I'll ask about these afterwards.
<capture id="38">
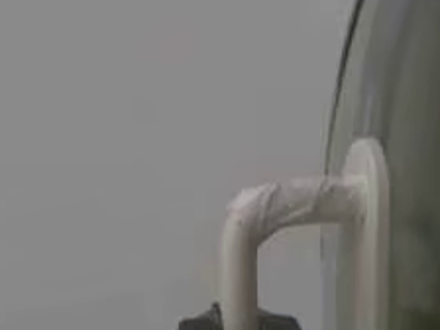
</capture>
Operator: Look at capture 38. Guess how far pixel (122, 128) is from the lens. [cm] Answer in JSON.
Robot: {"value_cm": 47.5}
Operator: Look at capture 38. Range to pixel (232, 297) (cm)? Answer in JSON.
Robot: {"value_cm": 21.2}
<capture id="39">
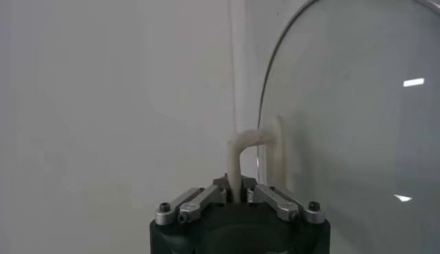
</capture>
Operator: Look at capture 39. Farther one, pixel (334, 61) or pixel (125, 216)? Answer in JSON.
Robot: {"value": "pixel (125, 216)"}
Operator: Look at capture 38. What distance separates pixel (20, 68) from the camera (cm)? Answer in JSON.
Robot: {"value_cm": 46.4}
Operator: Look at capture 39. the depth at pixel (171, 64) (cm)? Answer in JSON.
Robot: {"value_cm": 52.6}
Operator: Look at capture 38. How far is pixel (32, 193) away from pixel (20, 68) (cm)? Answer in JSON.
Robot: {"value_cm": 9.2}
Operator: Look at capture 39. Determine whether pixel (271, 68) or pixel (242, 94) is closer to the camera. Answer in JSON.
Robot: {"value": "pixel (271, 68)"}
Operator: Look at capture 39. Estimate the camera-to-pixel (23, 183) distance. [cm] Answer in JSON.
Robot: {"value_cm": 45.9}
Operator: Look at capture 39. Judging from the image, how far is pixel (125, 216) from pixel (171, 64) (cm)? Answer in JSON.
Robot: {"value_cm": 35.5}
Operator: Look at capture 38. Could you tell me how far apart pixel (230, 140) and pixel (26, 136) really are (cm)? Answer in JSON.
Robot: {"value_cm": 14.9}
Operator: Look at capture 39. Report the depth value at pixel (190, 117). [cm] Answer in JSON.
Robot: {"value_cm": 52.6}
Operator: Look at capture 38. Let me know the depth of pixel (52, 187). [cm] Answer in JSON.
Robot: {"value_cm": 47.2}
